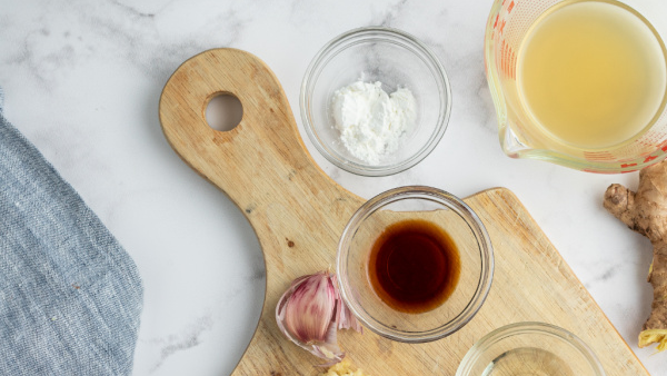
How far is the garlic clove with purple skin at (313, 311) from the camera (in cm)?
89.9
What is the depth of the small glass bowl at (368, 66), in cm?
91.8
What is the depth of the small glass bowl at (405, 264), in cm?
90.2
